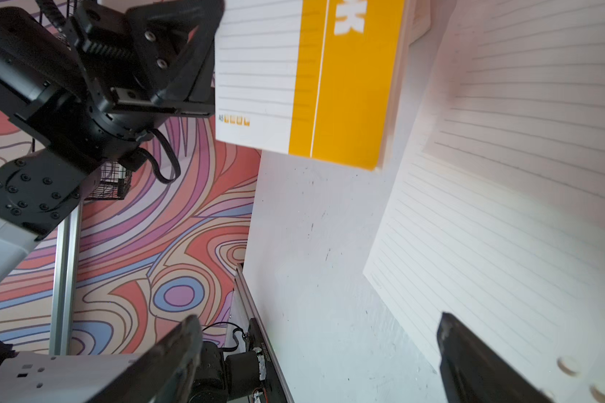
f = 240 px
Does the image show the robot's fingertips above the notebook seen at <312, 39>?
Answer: no
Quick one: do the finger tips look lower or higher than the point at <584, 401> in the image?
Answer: higher
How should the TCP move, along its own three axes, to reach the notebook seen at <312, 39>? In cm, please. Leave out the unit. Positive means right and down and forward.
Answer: [-0.7, -9.7, 10.1]
